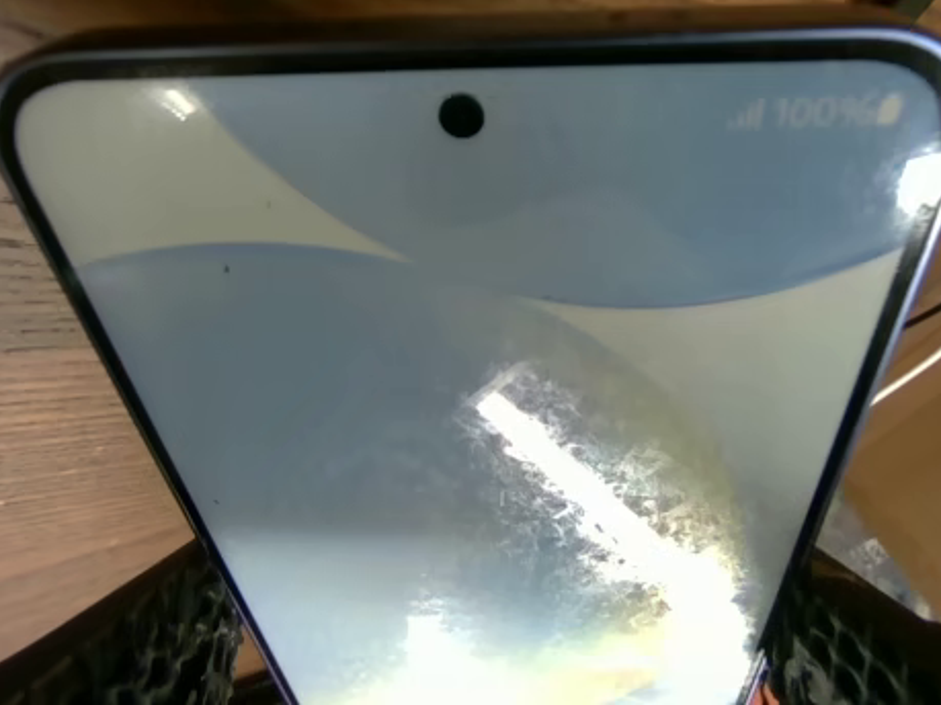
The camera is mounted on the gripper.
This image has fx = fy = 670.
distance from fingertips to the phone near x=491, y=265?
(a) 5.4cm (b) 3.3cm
(a)
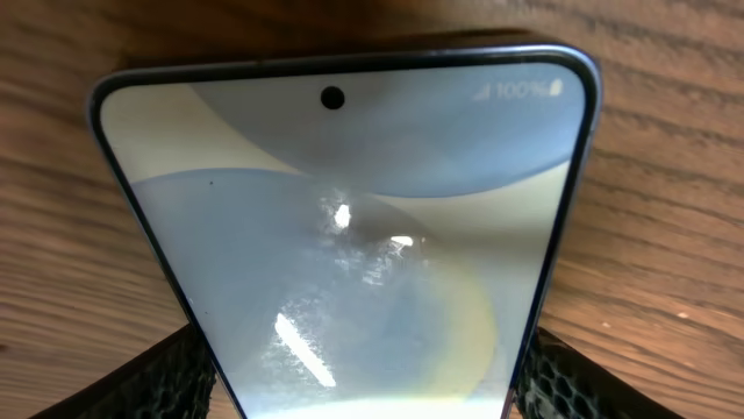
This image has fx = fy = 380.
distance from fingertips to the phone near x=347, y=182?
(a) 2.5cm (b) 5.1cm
(b)
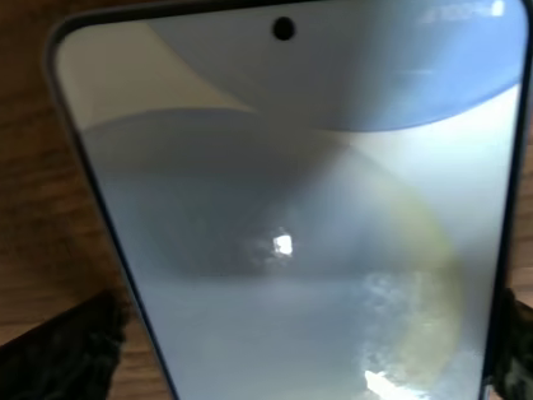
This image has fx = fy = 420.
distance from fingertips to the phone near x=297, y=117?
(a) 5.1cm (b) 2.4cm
(a)
